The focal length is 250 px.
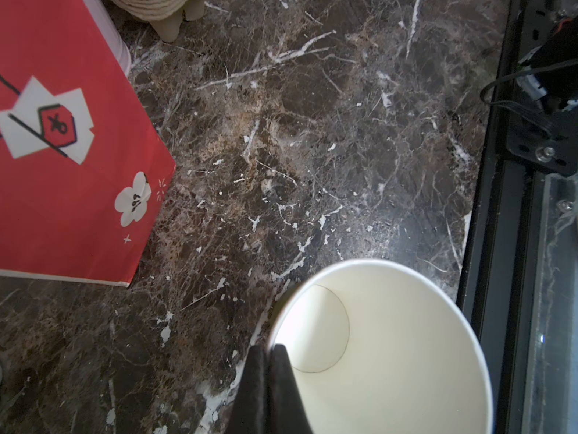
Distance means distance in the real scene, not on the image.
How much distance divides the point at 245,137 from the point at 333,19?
0.587 feet

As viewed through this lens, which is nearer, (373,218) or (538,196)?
(373,218)

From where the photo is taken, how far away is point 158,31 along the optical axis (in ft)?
0.814

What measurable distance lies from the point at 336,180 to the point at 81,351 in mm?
254

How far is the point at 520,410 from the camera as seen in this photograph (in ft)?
0.688

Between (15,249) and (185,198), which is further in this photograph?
(185,198)

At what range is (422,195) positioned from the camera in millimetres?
251

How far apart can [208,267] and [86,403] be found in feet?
0.419

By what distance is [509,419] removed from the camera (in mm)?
207

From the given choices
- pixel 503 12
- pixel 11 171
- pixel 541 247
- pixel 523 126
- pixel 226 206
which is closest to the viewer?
pixel 11 171

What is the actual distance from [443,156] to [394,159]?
0.171ft

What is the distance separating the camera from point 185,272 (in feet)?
0.671

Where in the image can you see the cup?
(394, 360)

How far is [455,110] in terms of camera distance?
11.10 inches

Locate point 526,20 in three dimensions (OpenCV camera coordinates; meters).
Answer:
(0.271, -0.212, 0.312)

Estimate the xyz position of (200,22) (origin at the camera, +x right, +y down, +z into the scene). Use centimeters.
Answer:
(-10.2, -20.8, 27.5)

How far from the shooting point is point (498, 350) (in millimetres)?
221

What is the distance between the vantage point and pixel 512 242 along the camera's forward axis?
0.249m
